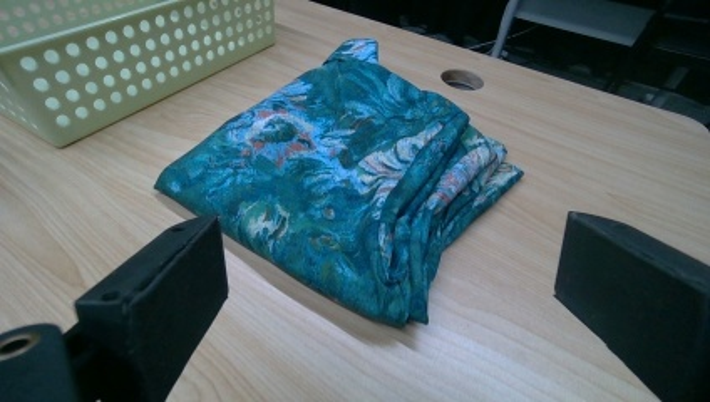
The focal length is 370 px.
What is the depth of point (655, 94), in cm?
160.6
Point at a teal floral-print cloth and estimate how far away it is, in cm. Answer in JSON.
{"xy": [345, 176], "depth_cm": 27.6}
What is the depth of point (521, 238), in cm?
26.3
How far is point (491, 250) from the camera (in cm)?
25.4
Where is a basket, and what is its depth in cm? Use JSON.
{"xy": [99, 56], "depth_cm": 28.4}
